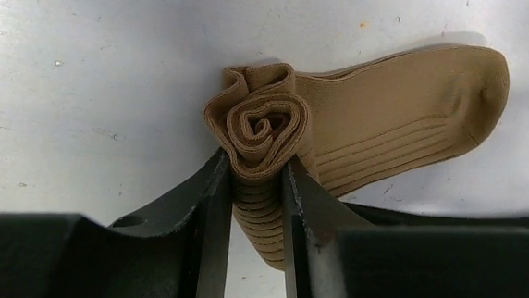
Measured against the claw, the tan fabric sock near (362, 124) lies right.
